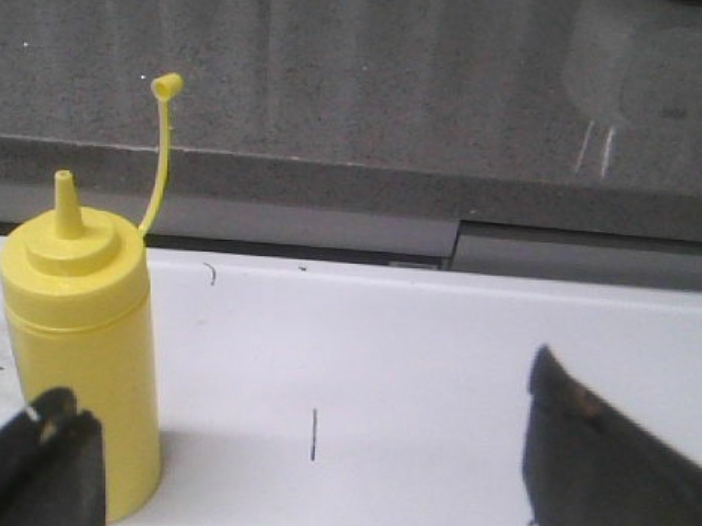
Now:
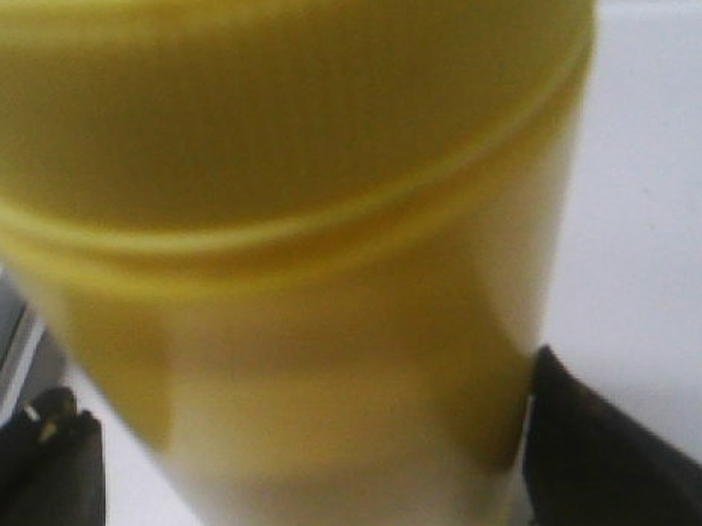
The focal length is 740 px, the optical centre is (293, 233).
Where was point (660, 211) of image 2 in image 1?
[259, 366]
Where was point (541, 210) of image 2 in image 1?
[147, 341]
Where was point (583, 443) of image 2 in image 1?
on the gripper
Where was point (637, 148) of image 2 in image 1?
[259, 337]
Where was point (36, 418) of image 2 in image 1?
on the gripper
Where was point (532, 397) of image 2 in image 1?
on the gripper
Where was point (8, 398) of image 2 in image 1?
out of view
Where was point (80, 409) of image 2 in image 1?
on the gripper
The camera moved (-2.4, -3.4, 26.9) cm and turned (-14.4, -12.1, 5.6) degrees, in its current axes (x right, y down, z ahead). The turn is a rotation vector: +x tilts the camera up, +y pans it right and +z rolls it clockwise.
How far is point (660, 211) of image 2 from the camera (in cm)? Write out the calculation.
Same point in image 1: (259, 366)
Lens distortion: small
With the camera's turn undone = (259, 366) rotated by (14.4, 12.1, -5.6) degrees = (420, 174)
Parallax in x = 420 − 660 = -240 px
Pixels from centre = 420 − 293 = 127 px
Depth = (focal length × move right − pixels from centre × move ahead) ÷ parallax = (740 × (-2.4) − 127 × 26.9) ÷ (-240) = (-1776 − 3416.3) ÷ (-240) = -5192.3 ÷ (-240) = 21.6 cm
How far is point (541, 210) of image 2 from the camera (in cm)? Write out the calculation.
Same point in image 1: (147, 341)
Lens distortion: small
With the camera's turn undone = (147, 341) rotated by (14.4, 12.1, -5.6) degrees = (308, 159)
Parallax in x = 308 − 541 = -233 px
Pixels from centre = 308 − 293 = 15 px
Depth = (focal length × move right − pixels from centre × move ahead) ÷ parallax = (740 × (-2.4) − 15 × 26.9) ÷ (-233) = (-1776 − 403.5) ÷ (-233) = -2179.5 ÷ (-233) = 9.4 cm
